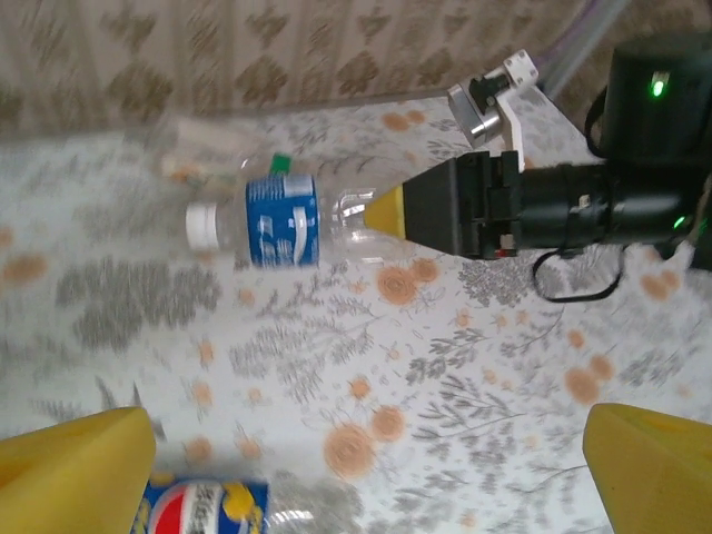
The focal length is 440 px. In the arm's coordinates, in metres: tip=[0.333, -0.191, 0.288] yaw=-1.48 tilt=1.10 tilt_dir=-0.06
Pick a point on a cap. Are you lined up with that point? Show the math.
Cap: pixel (201, 225)
Going straight down, the gripper lands at: (261, 532)
Gap right in the image ~ -0.072 m
Gap up in the image ~ 0.169 m
Image right, in the arm's axes = (cos(yaw), sin(yaw)) = (cos(-1.48), sin(-1.48)) = (0.091, -0.996)
Image up, in the arm's axes = (-sin(yaw), cos(yaw)) = (0.996, 0.091)
Move = gap right * image right + gap up * image up = -0.072 * (0.091, -0.996) + 0.169 * (0.996, 0.091) = (0.162, 0.087) m
Goal = tip + move = (0.333, -0.191) + (0.162, 0.087) = (0.495, -0.104) m
Length of the move = sqrt(0.162**2 + 0.087**2) = 0.184 m
Lined up (within 0.02 m)? 0.184 >= 0.02, so no
